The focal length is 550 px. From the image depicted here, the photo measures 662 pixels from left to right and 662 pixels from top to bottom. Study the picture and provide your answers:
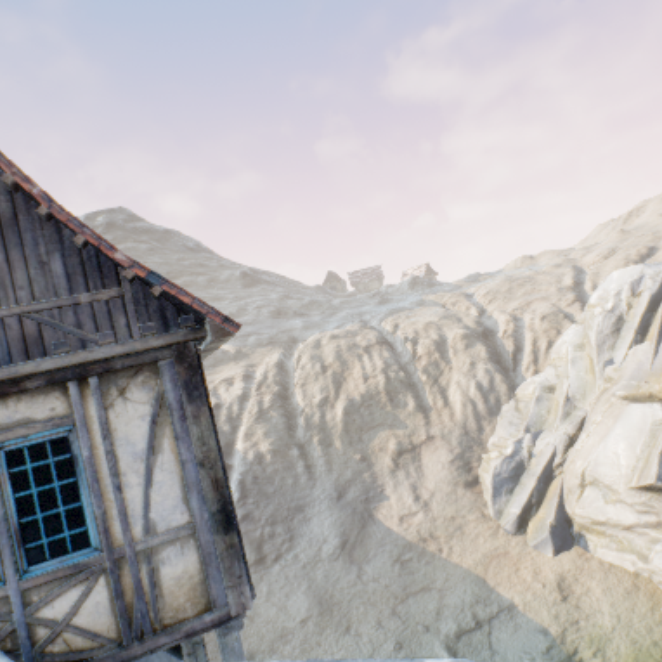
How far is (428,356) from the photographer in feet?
139

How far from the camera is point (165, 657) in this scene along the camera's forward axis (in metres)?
9.92

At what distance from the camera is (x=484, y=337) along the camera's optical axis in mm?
44862

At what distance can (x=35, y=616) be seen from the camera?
5585 millimetres

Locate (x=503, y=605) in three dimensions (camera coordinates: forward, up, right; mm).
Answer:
(21713, -10768, 6815)

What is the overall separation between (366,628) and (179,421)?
20111mm

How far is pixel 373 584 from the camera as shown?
2493 centimetres

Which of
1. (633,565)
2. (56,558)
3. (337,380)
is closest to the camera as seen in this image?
(56,558)

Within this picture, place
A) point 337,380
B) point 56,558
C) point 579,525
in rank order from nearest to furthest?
point 56,558 < point 579,525 < point 337,380

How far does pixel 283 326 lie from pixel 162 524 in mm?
57602

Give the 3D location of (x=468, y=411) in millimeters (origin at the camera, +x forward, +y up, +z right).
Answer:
(35470, -5206, 8963)

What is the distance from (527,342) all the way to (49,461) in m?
38.0

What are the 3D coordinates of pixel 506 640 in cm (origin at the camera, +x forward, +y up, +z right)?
(2002, -1117, 640)

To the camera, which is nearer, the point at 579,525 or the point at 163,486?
the point at 163,486

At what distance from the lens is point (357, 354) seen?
151 ft

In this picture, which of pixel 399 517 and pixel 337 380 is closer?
pixel 399 517

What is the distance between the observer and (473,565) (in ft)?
80.0

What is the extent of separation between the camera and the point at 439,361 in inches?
1640

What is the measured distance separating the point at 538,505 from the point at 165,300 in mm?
24695

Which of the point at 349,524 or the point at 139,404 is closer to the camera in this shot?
the point at 139,404

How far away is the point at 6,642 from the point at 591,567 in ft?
73.7

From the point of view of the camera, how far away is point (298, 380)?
4435 centimetres

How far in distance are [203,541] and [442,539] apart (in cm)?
2297
